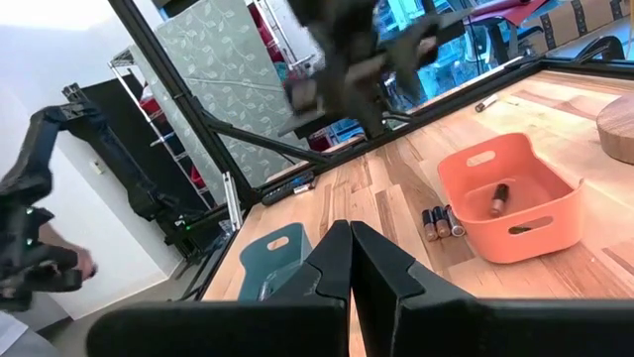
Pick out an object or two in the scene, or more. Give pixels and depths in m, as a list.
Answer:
- orange tray (507, 196): 0.366 m

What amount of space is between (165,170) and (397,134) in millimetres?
2284

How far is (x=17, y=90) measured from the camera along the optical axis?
2195mm

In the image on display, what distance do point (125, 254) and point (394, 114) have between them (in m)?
2.689

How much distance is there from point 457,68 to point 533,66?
5.931 ft

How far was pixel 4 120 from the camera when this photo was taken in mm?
2182

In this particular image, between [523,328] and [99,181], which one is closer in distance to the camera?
[523,328]

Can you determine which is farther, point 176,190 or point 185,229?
point 176,190

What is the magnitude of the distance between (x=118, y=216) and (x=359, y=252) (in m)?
2.934

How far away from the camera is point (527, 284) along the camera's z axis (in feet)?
0.885

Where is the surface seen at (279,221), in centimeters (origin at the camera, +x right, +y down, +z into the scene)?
(-8.0, 8.4, 64.9)

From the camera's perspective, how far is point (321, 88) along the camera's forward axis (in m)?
0.358

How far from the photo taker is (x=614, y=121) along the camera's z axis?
347 millimetres

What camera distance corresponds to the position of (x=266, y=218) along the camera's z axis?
700mm

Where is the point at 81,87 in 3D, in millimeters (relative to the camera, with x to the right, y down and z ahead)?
(-1725, -668, 2314)

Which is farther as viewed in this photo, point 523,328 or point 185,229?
point 185,229

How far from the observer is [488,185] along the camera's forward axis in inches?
15.30

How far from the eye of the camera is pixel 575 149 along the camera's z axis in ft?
1.280
